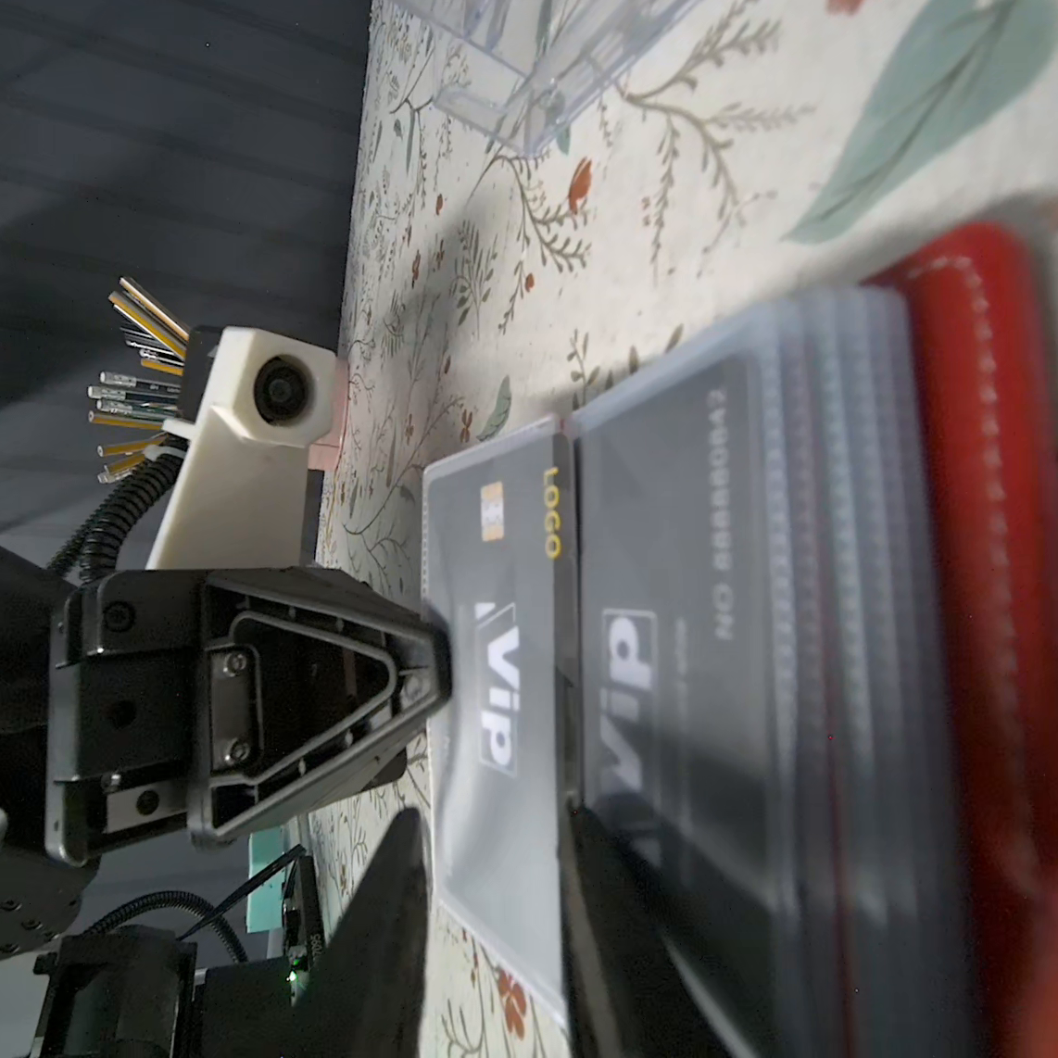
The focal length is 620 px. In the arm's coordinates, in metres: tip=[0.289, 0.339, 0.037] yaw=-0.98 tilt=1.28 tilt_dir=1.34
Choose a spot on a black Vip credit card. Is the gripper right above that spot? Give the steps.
Black Vip credit card: at (496, 678)
Going straight down, the gripper lands at: (554, 845)
Error right in the image ≈ -0.017 m
Error up in the image ≈ 0.023 m
Image right, in the arm's axes = (cos(yaw), sin(yaw)) = (cos(-0.98), sin(-0.98)) = (0.557, -0.830)
Image up, in the arm's axes = (-sin(yaw), cos(yaw)) = (0.830, 0.557)
Move = error right × image right + error up × image up = -0.017 × (0.557, -0.830) + 0.023 × (0.830, 0.557) = (0.010, 0.027) m
Goal = tip + move = (0.289, 0.339) + (0.010, 0.027) = (0.299, 0.366) m
Length of the move = √(0.010² + 0.027²) = 0.029 m
Lined up (within 0.02 m)? 0.029 ≥ 0.02, so no
